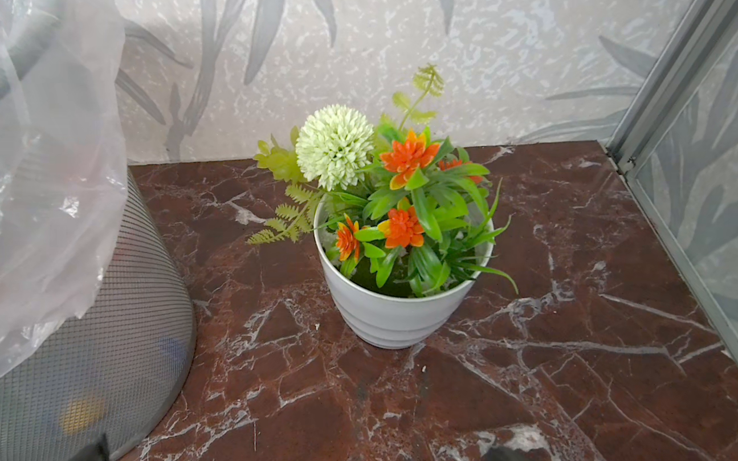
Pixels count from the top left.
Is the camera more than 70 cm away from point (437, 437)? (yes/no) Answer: no
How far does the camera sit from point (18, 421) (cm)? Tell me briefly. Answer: The camera sees point (18, 421) at a depth of 19.1 cm.
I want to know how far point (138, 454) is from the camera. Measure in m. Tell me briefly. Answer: The camera is separated from point (138, 454) by 0.288 m.
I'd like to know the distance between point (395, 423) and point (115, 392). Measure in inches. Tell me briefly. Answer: From point (395, 423) to point (115, 392) it is 8.6 in.
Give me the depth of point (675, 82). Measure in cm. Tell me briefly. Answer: Point (675, 82) lies at roughly 49.0 cm from the camera.
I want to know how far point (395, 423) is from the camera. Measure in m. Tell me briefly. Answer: Looking through the camera, point (395, 423) is about 0.322 m away.
